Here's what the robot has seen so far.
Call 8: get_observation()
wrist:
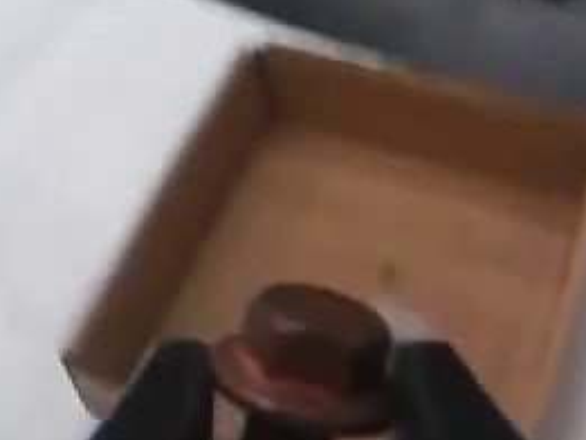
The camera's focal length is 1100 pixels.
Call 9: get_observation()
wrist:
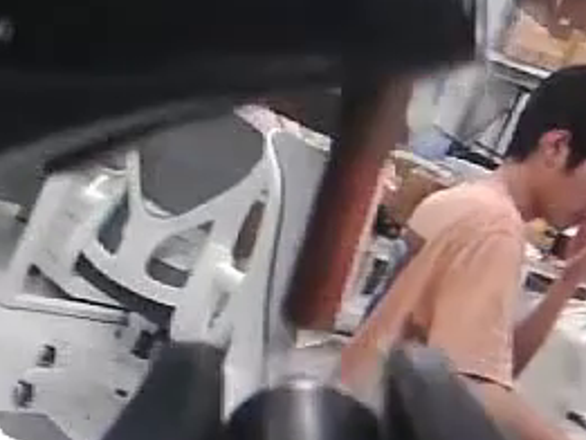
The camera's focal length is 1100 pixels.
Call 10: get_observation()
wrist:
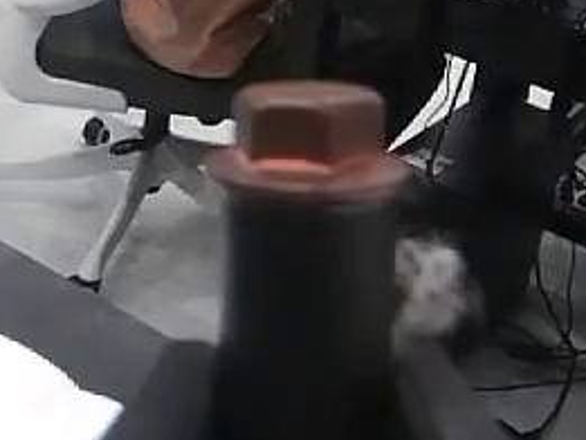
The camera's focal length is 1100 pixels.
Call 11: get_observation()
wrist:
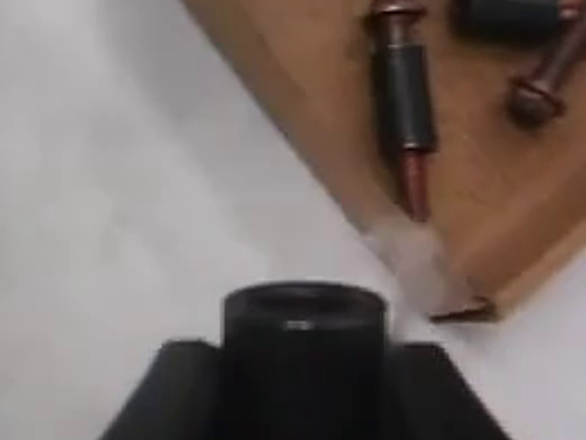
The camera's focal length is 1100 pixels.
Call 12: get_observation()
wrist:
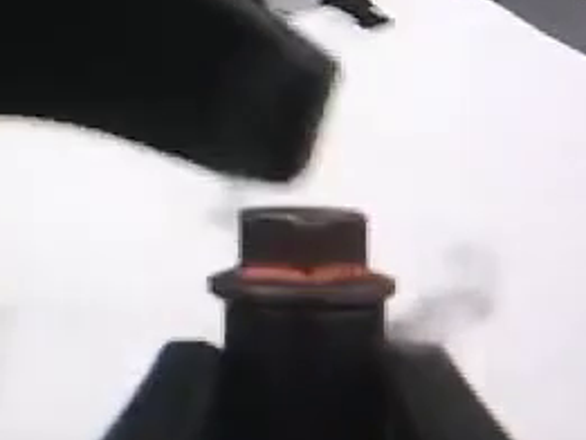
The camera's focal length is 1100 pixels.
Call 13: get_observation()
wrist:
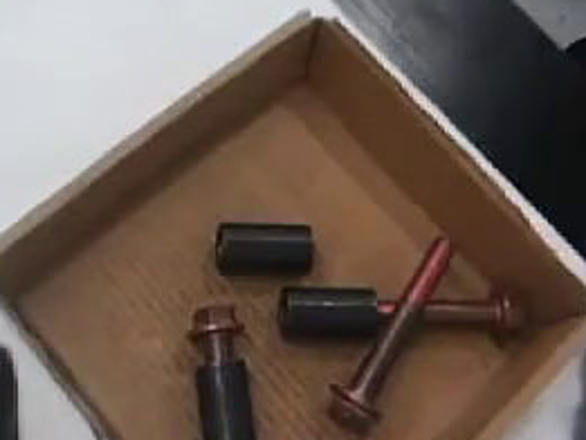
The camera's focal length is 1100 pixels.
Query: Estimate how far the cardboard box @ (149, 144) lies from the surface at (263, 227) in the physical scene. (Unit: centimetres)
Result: roughly 5.3cm
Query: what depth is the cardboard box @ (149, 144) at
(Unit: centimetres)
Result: Looks like 39.3cm.
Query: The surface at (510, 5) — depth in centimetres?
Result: About 48.9cm from the camera.
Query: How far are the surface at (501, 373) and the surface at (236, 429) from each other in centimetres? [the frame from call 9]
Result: About 158.3cm apart.
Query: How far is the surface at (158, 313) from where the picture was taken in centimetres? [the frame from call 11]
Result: I'd estimate 32.1cm.
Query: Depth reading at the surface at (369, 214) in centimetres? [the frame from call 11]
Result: 33.2cm.
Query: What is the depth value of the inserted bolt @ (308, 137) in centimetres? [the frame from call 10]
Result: I'd estimate 10.9cm.
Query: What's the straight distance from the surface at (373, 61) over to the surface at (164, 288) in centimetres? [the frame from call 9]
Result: About 287.6cm, straight-line.
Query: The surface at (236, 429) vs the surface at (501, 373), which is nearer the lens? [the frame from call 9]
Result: The closer one is the surface at (236, 429).
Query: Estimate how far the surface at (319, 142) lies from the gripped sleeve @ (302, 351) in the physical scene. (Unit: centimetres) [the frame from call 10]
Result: About 2.0cm, straight-line.
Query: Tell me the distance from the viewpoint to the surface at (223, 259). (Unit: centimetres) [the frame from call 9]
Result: 293.7cm.
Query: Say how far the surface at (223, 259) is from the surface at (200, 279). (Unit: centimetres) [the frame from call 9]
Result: Roughly 8.2cm in a straight line.
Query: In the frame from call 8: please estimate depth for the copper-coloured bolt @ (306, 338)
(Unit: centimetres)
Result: That's 11.5cm.
